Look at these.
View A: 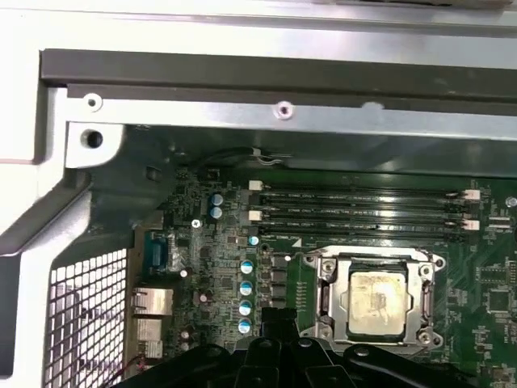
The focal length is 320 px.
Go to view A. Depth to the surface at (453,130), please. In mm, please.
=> 83mm
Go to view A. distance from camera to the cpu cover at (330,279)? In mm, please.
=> 225mm
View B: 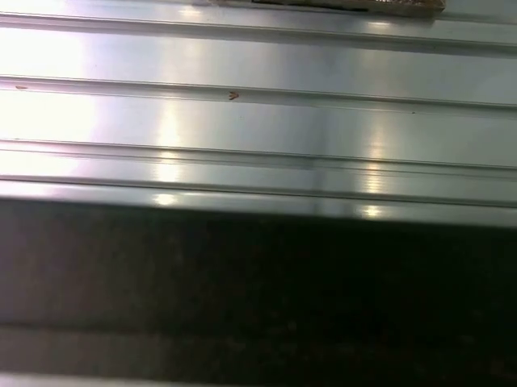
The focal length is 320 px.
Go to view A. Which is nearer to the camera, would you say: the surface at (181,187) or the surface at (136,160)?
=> The surface at (136,160)
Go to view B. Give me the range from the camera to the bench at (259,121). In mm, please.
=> 202mm
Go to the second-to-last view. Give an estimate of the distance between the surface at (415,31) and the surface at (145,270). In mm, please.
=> 279mm
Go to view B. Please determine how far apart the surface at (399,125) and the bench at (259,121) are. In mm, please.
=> 88mm
